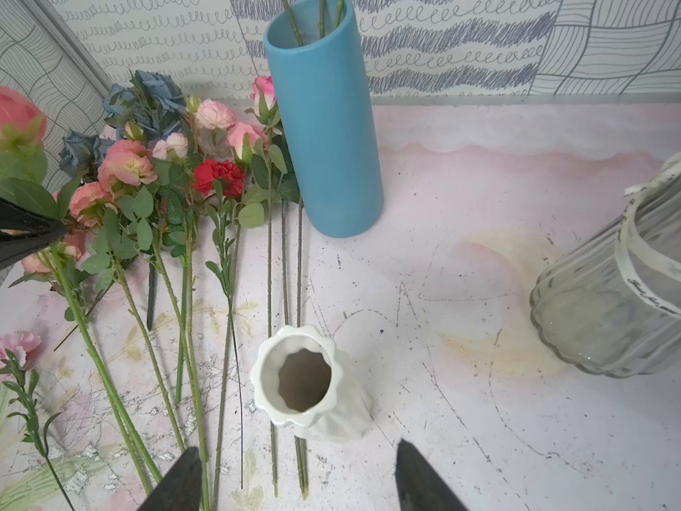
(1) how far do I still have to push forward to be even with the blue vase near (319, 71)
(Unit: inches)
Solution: Roughly 8.5 inches.
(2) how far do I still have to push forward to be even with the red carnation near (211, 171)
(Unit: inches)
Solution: Roughly 15.2 inches.
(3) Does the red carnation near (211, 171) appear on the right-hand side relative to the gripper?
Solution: no
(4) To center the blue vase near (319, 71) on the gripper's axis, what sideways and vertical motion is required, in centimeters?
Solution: It's 1.6 centimeters to the right and 11.0 centimeters up.
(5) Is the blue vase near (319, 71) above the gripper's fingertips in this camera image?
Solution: Yes.
